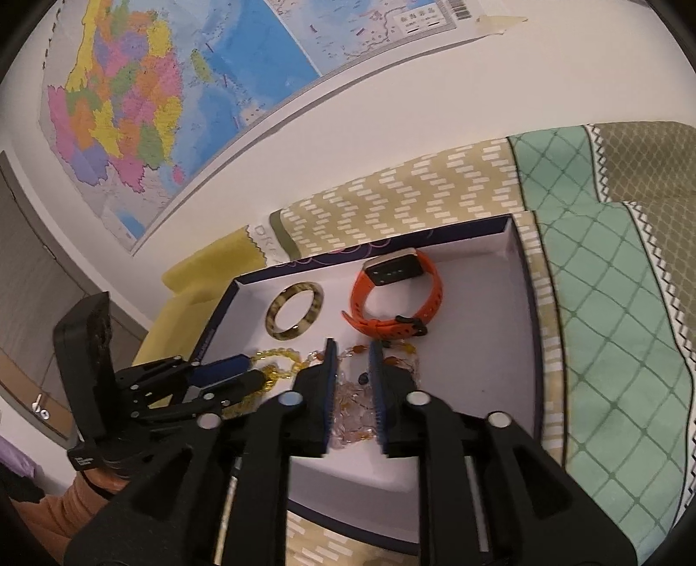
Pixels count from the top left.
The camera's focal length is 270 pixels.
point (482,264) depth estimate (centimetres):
17.1
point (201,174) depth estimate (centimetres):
32.7
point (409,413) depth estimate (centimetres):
7.1
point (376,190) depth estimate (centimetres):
25.9
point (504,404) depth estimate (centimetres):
11.0
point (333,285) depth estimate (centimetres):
23.7
